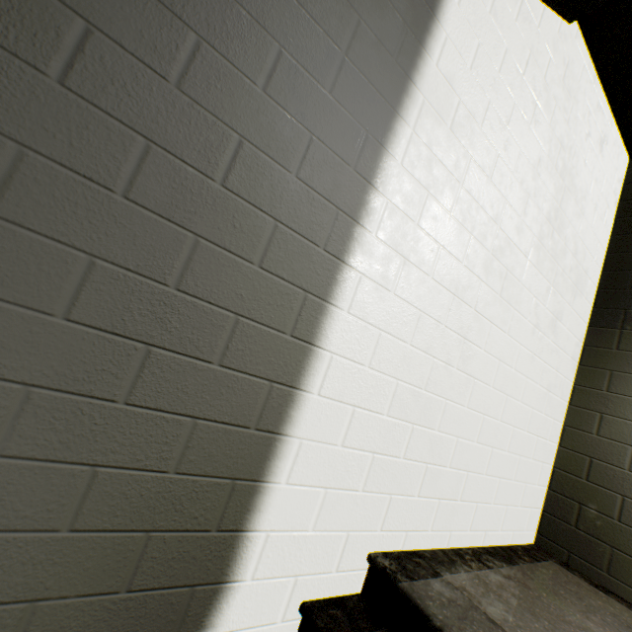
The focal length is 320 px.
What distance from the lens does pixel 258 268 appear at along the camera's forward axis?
1017 mm

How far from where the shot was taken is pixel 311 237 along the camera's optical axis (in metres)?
1.12

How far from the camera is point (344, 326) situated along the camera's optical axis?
1228 millimetres

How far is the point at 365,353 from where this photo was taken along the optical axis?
4.27 ft

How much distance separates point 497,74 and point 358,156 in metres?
1.10

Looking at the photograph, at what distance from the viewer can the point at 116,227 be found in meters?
0.80

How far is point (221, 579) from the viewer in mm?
1037

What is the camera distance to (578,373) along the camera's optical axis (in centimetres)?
254

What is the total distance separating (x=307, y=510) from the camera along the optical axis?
1.21 metres

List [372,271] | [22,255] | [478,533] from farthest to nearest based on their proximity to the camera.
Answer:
[478,533], [372,271], [22,255]

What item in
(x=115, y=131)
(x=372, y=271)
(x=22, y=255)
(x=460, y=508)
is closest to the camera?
(x=22, y=255)

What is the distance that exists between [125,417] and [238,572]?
681mm

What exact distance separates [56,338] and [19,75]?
0.58m

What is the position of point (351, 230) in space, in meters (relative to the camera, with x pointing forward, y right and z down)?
(1.21, 0.13, -0.33)

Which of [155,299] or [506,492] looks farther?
[506,492]

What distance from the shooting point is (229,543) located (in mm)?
1042

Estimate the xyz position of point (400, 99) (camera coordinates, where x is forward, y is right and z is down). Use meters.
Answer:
(1.29, 0.34, -0.88)

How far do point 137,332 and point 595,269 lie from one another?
3.34 m

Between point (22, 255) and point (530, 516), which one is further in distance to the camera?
point (530, 516)

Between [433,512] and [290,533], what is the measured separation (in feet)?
2.88

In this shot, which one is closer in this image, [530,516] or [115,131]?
[115,131]

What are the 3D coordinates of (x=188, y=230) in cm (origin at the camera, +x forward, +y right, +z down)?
(89, -36, -24)

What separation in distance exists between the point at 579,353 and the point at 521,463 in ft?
3.59
